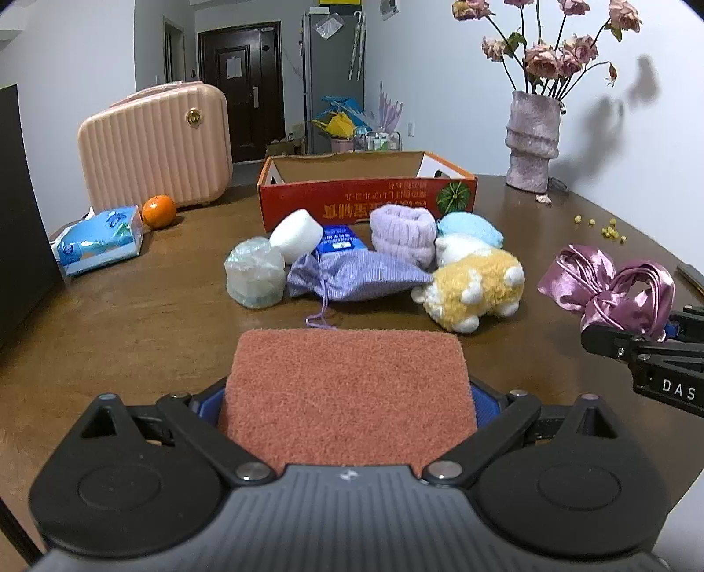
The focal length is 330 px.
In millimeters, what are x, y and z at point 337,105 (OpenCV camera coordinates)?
(-103, -1548, 2384)

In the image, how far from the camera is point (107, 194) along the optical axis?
0.490m

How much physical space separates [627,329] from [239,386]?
0.219 m

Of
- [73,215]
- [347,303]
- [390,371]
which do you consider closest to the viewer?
[390,371]

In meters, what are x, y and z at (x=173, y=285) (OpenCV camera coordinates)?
(-0.207, -0.010, 0.347)

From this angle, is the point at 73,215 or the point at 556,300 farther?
the point at 73,215

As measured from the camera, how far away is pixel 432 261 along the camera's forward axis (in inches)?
13.69

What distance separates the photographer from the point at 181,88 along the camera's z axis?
44.9 centimetres

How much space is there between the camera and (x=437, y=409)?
0.359 feet

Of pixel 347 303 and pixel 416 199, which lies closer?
pixel 347 303

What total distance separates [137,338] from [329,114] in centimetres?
278.7

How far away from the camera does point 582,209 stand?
1.978ft

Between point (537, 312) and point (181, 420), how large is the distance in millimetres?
327

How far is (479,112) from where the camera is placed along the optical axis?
1131mm

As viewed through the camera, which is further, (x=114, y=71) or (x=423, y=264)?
(x=114, y=71)

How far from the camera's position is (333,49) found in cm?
239.4

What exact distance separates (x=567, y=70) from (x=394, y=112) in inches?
71.35

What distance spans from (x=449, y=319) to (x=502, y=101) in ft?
3.679

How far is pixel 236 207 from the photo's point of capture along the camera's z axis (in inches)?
21.90

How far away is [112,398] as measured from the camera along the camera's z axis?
79mm

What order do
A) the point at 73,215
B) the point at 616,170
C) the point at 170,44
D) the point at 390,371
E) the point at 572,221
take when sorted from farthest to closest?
the point at 170,44 > the point at 73,215 > the point at 616,170 > the point at 572,221 > the point at 390,371

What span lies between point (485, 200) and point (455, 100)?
1.018 meters

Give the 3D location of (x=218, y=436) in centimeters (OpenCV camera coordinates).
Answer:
(-3.3, 3.5, 7.1)
